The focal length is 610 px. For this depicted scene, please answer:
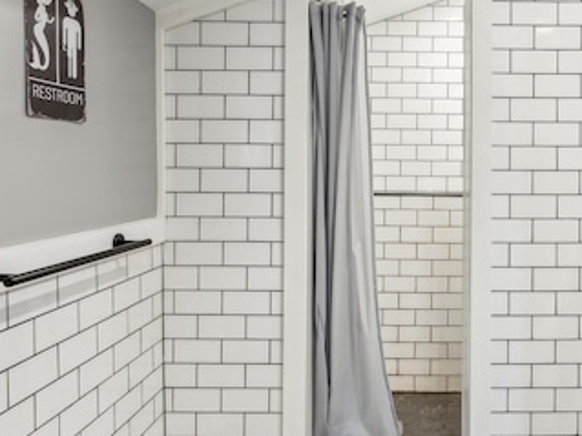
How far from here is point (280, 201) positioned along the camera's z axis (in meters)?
2.14

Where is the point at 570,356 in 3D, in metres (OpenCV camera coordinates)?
(0.95, 0.48, 1.99)

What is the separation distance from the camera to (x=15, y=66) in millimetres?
1387

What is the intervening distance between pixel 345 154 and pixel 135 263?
823 mm

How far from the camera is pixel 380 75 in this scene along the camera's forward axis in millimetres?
3209

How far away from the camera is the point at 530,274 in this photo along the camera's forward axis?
199cm

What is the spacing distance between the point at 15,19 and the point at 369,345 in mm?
1575

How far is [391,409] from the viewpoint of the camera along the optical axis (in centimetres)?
233

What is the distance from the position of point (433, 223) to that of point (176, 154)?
1.50m

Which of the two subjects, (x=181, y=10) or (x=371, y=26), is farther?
(x=371, y=26)

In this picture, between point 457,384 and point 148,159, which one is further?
point 457,384

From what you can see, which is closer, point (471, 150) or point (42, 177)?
point (42, 177)

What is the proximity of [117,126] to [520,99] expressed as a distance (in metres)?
1.28

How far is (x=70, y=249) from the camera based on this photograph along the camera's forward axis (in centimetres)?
157

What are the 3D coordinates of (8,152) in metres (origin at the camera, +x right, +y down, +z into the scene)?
(-0.57, -0.14, 1.35)

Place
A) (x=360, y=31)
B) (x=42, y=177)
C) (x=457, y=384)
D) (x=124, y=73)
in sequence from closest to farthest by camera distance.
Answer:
(x=42, y=177) → (x=124, y=73) → (x=360, y=31) → (x=457, y=384)

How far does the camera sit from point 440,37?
10.3 ft

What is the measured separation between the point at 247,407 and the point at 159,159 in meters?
0.91

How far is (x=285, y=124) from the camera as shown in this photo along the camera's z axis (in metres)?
2.10

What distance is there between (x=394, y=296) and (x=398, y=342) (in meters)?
0.24

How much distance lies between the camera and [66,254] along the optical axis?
1.56 meters

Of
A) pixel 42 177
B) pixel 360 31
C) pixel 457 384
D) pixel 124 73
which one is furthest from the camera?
pixel 457 384

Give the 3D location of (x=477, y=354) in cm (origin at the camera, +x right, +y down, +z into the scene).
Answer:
(63, 46, 203)
